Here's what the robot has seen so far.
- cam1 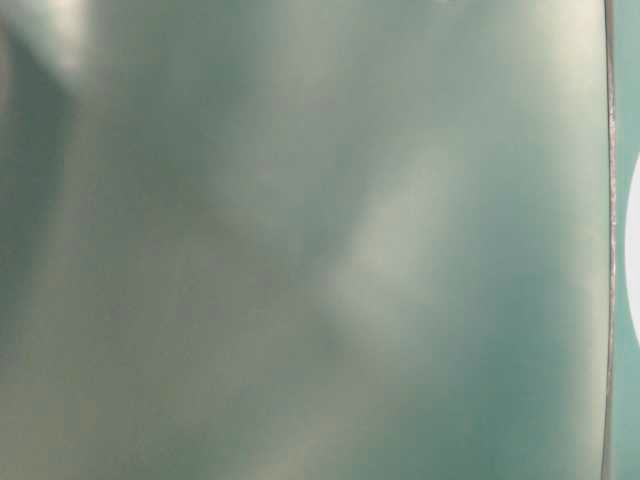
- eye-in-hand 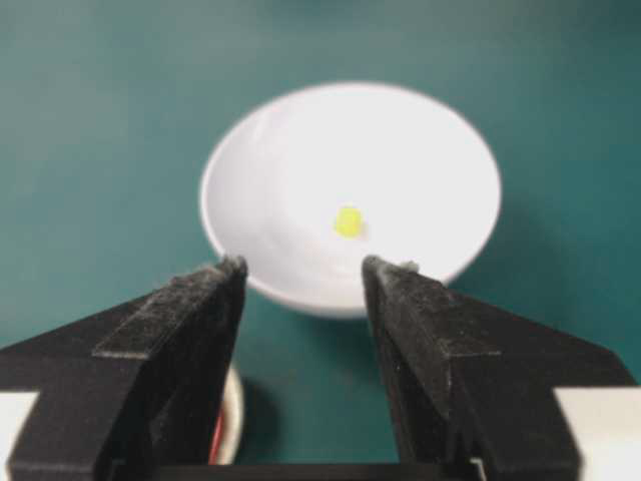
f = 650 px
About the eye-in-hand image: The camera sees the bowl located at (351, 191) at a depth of 40.0 centimetres.
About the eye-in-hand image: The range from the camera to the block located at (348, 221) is 37.6 centimetres.
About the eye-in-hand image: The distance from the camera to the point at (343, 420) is 33.0 centimetres.
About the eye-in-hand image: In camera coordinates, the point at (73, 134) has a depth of 47.7 centimetres.
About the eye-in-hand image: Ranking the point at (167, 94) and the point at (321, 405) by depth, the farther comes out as the point at (167, 94).
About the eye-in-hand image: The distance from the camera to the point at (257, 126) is 37.3 centimetres.
